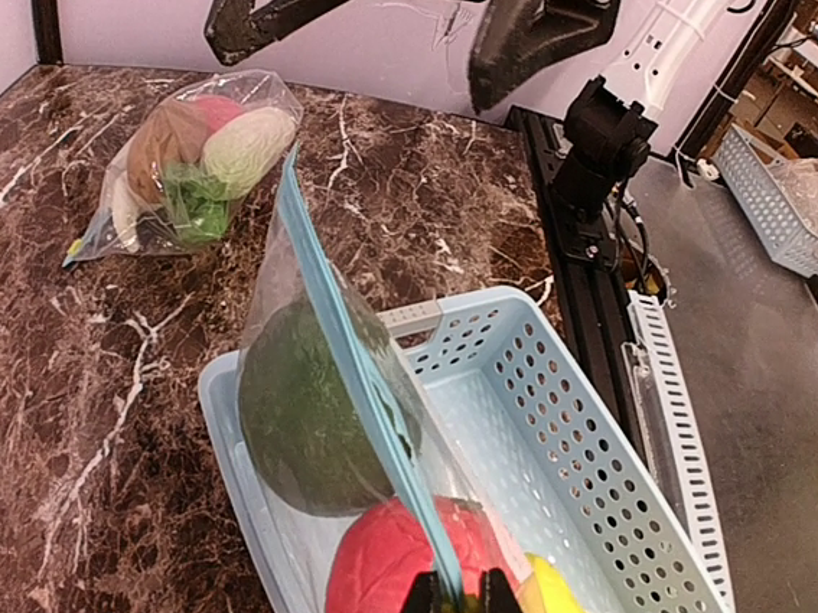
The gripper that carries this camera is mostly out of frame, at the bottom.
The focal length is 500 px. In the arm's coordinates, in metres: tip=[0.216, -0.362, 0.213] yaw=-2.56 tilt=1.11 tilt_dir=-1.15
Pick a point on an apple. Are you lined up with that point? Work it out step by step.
Apple: at (383, 586)
Spot straight below the gripper: (461, 590)
Gap right in the picture ≈ -0.011 m
Gap up in the picture ≈ 0.006 m
Picture right, in the arm's axes = (cos(yaw), sin(yaw)) = (cos(-2.56), sin(-2.56)) = (-0.836, -0.549)
Picture up, in the arm's axes = (-sin(yaw), cos(yaw)) = (0.549, -0.836)
Move = gap right * picture right + gap up * picture up = -0.011 * (-0.836, -0.549) + 0.006 * (0.549, -0.836) = (0.012, 0.001) m
Goal = tip + move = (0.216, -0.362) + (0.012, 0.001) = (0.228, -0.361) m
Distance to move = sqrt(0.012^2 + 0.001^2) = 0.012 m
Lined up (within 0.02 m)? 0.012 < 0.02, so yes
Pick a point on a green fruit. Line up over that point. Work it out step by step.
Green fruit: at (310, 406)
Spot straight below the gripper: (461, 590)
Gap right in the picture ≈ -0.036 m
Gap up in the picture ≈ 0.054 m
Picture right, in the arm's axes = (cos(yaw), sin(yaw)) = (cos(-2.56), sin(-2.56)) = (-0.836, -0.549)
Picture up, in the arm's axes = (-sin(yaw), cos(yaw)) = (0.549, -0.836)
Move = gap right * picture right + gap up * picture up = -0.036 * (-0.836, -0.549) + 0.054 * (0.549, -0.836) = (0.060, -0.025) m
Goal = tip + move = (0.216, -0.362) + (0.060, -0.025) = (0.276, -0.387) m
Distance to move = sqrt(0.060^2 + (-0.025)^2) = 0.065 m
Lined up before the move (within 0.02 m)? 0.065 >= 0.02, so no
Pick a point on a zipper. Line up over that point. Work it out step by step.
Zipper: at (354, 384)
Spot straight below the gripper: (461, 590)
Gap right in the picture ≈ -0.026 m
Gap up in the picture ≈ 0.040 m
Picture right, in the arm's axes = (cos(yaw), sin(yaw)) = (cos(-2.56), sin(-2.56)) = (-0.836, -0.549)
Picture up, in the arm's axes = (-sin(yaw), cos(yaw)) = (0.549, -0.836)
Move = gap right * picture right + gap up * picture up = -0.026 * (-0.836, -0.549) + 0.040 * (0.549, -0.836) = (0.044, -0.019) m
Goal = tip + move = (0.216, -0.362) + (0.044, -0.019) = (0.260, -0.381) m
Distance to move = sqrt(0.044^2 + (-0.019)^2) = 0.048 m
Lined up before the move (within 0.02 m)? 0.048 >= 0.02, so no
